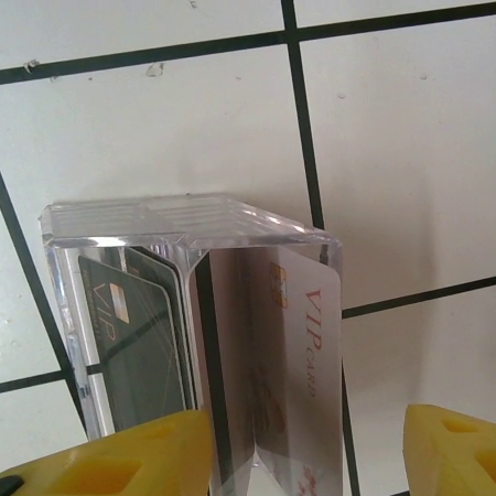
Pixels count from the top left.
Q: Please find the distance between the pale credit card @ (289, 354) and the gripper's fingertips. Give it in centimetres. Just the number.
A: 2.8
